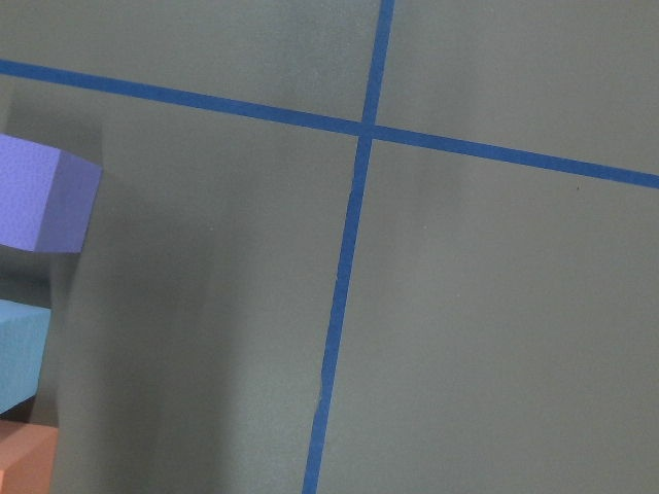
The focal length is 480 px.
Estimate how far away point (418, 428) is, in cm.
34.5
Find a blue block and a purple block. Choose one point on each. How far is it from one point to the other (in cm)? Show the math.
Blue block: pixel (24, 323), depth ~ 29.2 cm
Purple block: pixel (48, 185), depth ~ 26.8 cm
Offset across the image ~ 8.7 cm
Depth offset = 29.2 - 26.8 = 2.4 cm
Total distance = sqrt(offset across the image**2 + depth offset**2) = sqrt(8.7**2 + 2.4**2) = 9.0 cm
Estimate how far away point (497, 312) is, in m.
0.350
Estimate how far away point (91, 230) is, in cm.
32.8
